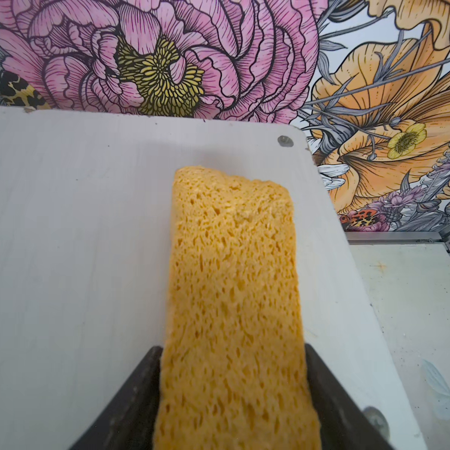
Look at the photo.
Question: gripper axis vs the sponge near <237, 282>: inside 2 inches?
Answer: yes

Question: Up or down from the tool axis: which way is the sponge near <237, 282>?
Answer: up

